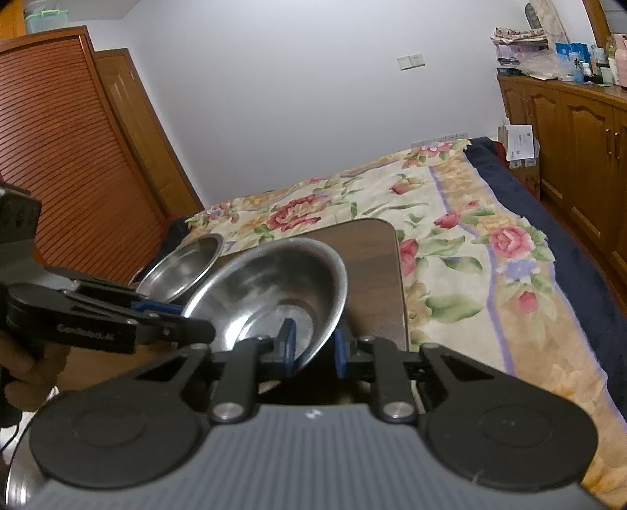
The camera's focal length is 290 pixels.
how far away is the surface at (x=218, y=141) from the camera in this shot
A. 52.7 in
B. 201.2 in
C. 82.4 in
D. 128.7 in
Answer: C. 82.4 in
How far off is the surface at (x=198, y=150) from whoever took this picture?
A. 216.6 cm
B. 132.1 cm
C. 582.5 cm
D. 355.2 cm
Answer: A. 216.6 cm
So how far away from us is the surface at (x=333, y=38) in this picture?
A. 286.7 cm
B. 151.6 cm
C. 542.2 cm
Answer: B. 151.6 cm
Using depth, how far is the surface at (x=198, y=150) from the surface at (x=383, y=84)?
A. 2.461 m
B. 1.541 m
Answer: B. 1.541 m
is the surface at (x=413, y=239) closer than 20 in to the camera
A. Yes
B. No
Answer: B. No
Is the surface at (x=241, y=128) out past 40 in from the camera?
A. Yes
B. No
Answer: A. Yes
